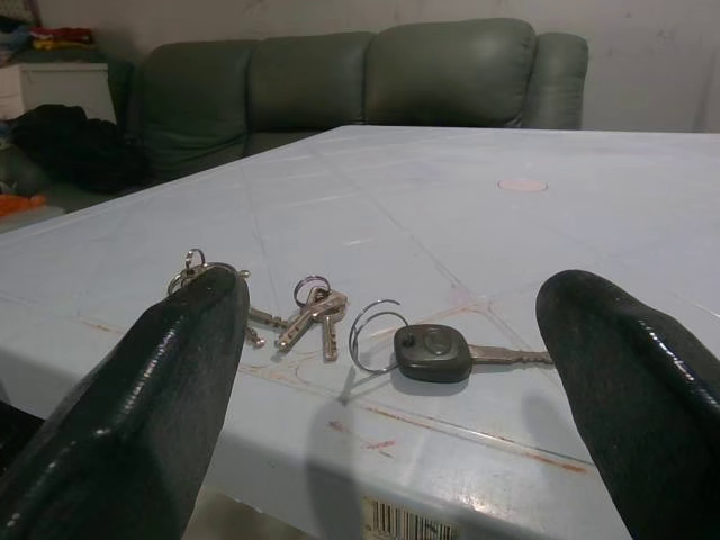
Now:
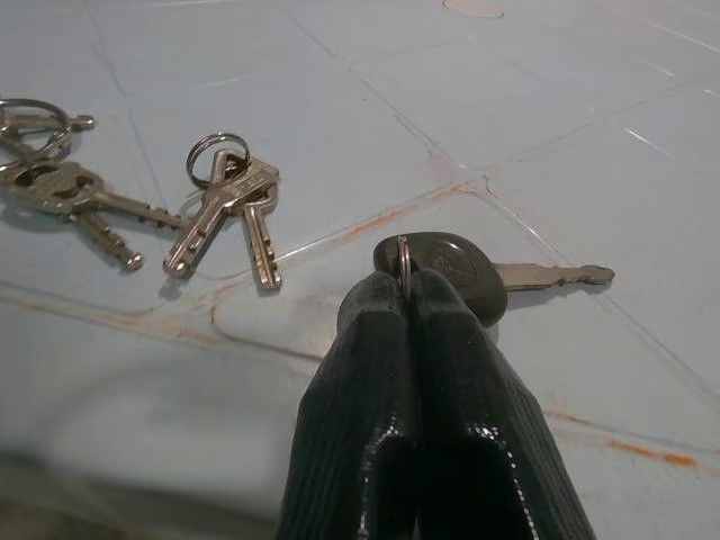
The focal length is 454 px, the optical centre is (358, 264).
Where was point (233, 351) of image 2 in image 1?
[304, 388]
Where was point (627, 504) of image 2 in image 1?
[523, 483]
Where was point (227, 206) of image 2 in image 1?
[313, 315]
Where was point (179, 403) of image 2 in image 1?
[272, 408]
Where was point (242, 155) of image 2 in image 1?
[326, 289]
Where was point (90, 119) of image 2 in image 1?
[247, 272]
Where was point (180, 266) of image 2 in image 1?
[283, 343]
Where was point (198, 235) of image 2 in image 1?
[295, 329]
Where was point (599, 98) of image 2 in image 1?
[608, 245]
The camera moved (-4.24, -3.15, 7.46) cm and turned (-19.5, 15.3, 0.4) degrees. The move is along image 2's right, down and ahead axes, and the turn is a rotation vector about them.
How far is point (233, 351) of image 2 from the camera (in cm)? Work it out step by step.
Same point in image 1: (304, 388)
Lens distortion: small
With the camera's turn undone = (304, 388) rotated by (19.5, -15.3, -0.4) degrees = (177, 233)
Shift in y = 233 − 351 = -118 px
Pixels from centre = 233 − 264 = -31 px
Depth = (focal length × move down − pixels from centre × move ahead) / shift = (454 × (-3.15) − (-31) × 7.46) / (-118) = (-1430.1 − (-231.26)) / (-118) = -1198.84 / (-118) = 10.2 cm
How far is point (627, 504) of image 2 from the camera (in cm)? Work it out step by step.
Same point in image 1: (523, 483)
Lens distortion: small
With the camera's turn undone = (523, 483) rotated by (19.5, -15.3, -0.4) degrees = (386, 306)
Shift in x = 386 − 627 = -241 px
Pixels from centre = 386 − 358 = 28 px
Depth = (focal length × move right − pixels from centre × move ahead) / shift = (454 × (-4.24) − 28 × 7.46) / (-241) = (-1924.96 − 208.88) / (-241) = -2133.84 / (-241) = 8.9 cm
